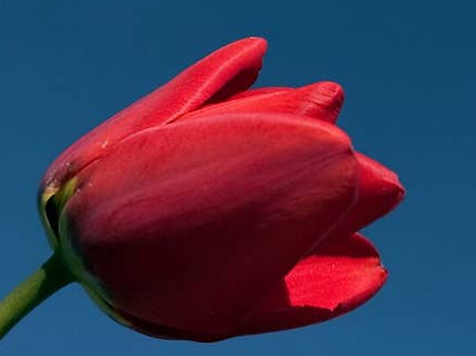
The span of the red tulip from edge to edge is 5.3cm.
